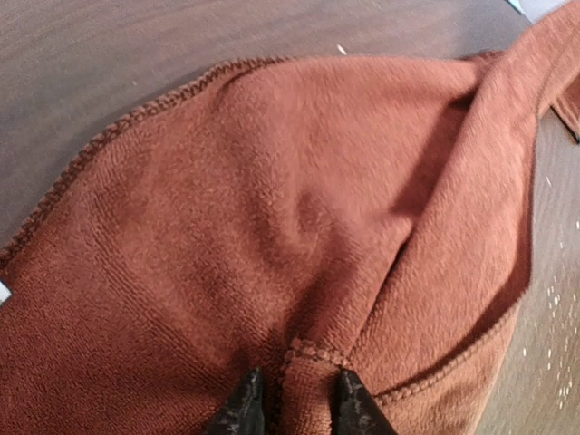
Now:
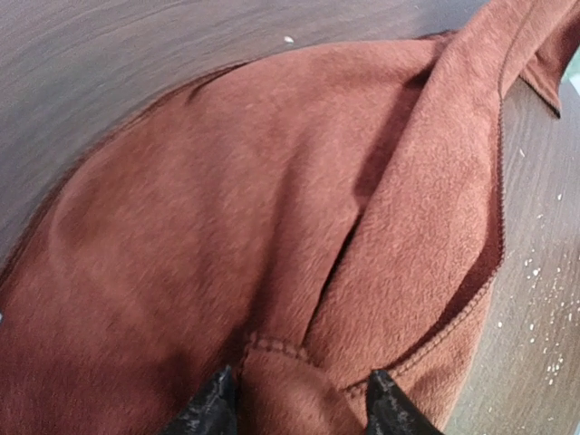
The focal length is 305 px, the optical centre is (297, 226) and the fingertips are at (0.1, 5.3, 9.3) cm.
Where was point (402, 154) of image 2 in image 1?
[455, 168]
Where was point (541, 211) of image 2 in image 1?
[562, 239]
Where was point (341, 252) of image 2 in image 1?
[393, 264]
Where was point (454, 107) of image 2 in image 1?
[496, 127]
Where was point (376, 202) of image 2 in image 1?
[430, 215]
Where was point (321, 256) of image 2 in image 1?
[373, 266]
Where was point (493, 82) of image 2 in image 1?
[531, 106]
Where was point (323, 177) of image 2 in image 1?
[373, 188]
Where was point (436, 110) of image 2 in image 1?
[483, 127]
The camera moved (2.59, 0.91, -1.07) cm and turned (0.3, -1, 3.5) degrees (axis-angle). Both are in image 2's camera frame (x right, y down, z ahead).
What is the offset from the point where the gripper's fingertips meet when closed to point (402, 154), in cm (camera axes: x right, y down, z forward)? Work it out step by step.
Same point in image 1: (455, 168)
Lens distortion: too large to triangulate
Depth ≈ 14.4 cm
Right of the camera ≈ 5.3 cm
Down from the camera ≈ -3.6 cm
Offset = (right, down, depth) − fingertips = (5.3, -3.6, 14.4) − (0.1, 5.3, 9.3) = (5.2, -8.9, 5.1) cm
Between the fingers? no
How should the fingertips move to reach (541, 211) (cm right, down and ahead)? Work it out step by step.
Same point in image 1: (562, 239)
Lens distortion: too large to triangulate
Depth ≈ 19.6 cm
Right of the camera ≈ 20.1 cm
Down from the camera ≈ -1.2 cm
Offset = (right, down, depth) − fingertips = (20.1, -1.2, 19.6) − (0.1, 5.3, 9.3) = (20.0, -6.5, 10.3) cm
Between the fingers? no
